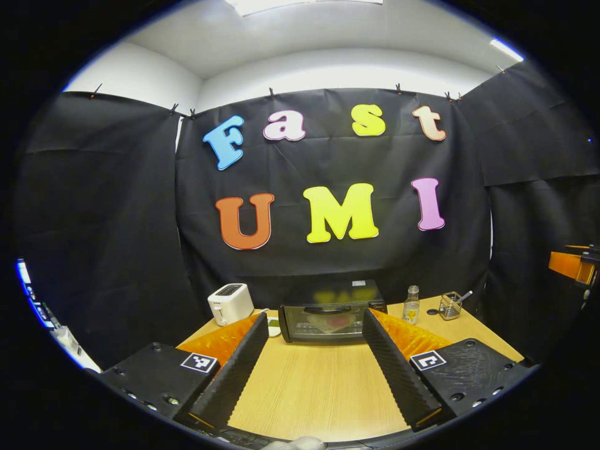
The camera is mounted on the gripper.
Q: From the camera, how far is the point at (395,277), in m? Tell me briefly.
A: Along the camera's viewing axis, the point at (395,277) is 0.849 m out.
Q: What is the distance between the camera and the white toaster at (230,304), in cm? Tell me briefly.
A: The estimated depth of the white toaster at (230,304) from the camera is 68.9 cm.
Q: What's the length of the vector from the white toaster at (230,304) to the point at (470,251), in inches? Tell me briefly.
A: The white toaster at (230,304) and the point at (470,251) are 47.3 in apart.
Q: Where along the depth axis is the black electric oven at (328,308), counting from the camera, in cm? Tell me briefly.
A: The camera sees the black electric oven at (328,308) at a depth of 52.8 cm.
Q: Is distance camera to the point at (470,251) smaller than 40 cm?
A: no
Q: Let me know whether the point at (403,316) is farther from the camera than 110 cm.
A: no
